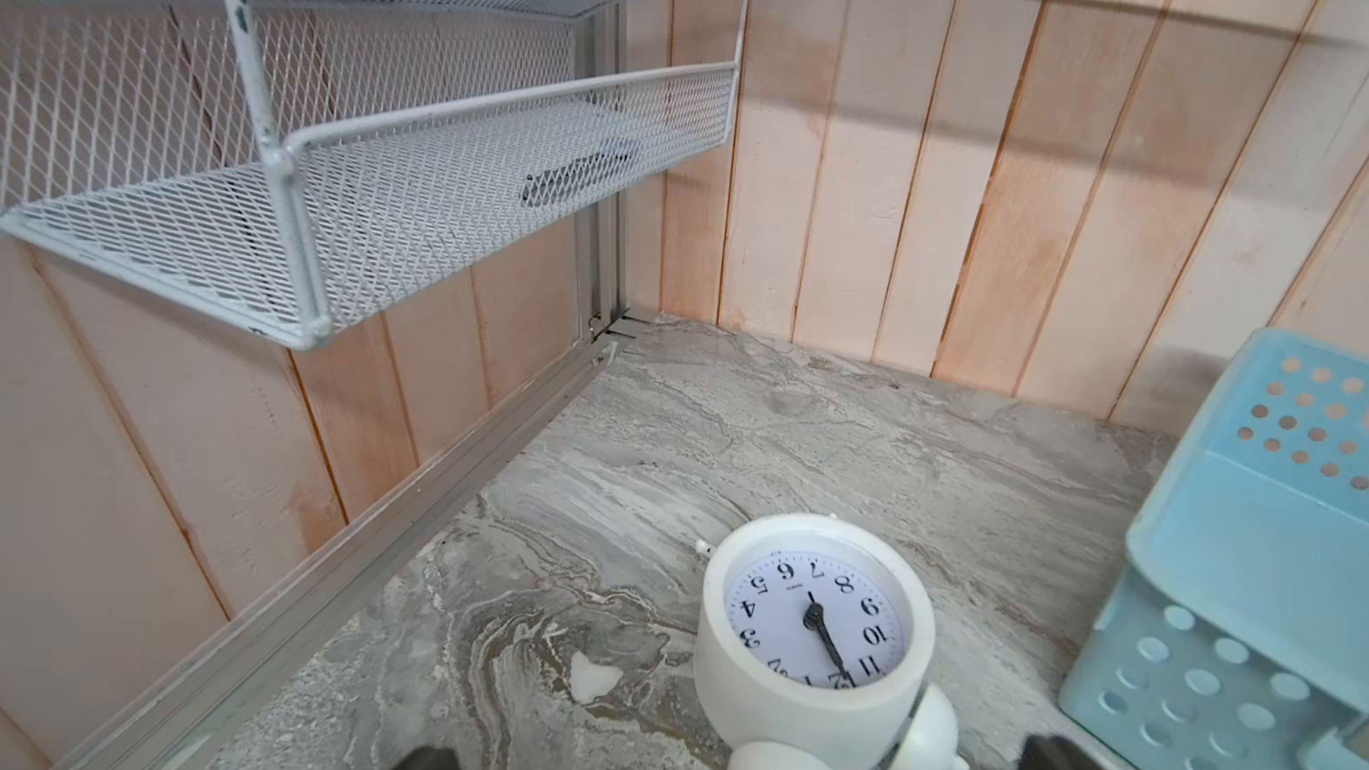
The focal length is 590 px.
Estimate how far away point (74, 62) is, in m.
0.176
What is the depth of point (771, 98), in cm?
43.4
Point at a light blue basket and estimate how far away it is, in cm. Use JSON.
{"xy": [1343, 573], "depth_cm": 32.6}
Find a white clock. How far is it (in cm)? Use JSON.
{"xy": [816, 628], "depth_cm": 22.4}
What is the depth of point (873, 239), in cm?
45.2
